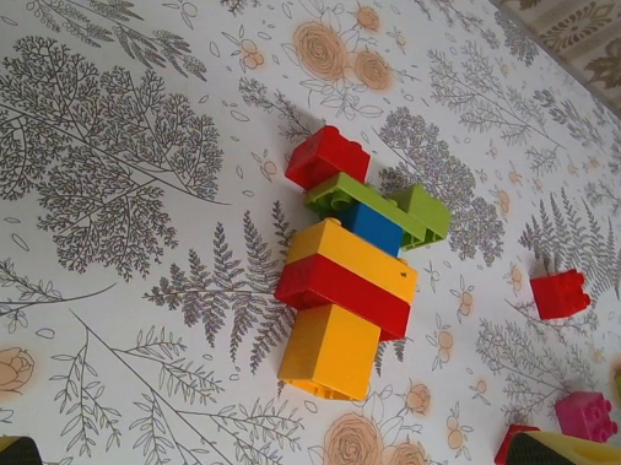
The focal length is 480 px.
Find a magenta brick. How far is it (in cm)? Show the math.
Position in the image: (584, 415)
Opposite edges: (557, 417), (610, 417)
Size in the image = 610 − 557 = 53 px
Actual size ≈ 3.6 cm
Depth = focal length × actual size / size in the image = 480 × 3.6 / 53 = 32.6 cm
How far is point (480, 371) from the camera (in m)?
0.32
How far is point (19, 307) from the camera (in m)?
0.19
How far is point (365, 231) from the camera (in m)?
0.25
